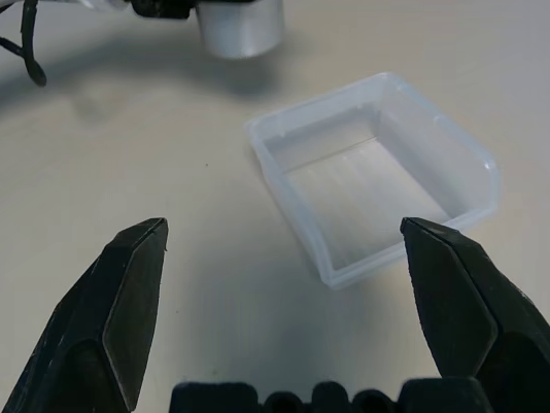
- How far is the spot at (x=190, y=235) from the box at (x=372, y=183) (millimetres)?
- About 120 millimetres
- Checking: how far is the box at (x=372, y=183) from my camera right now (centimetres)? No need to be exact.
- About 26 centimetres
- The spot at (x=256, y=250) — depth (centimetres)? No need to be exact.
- About 24 centimetres
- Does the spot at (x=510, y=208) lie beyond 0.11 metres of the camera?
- Yes
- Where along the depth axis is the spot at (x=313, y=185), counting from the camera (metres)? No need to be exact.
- About 0.27 metres
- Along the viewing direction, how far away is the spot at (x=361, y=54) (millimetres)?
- About 369 millimetres
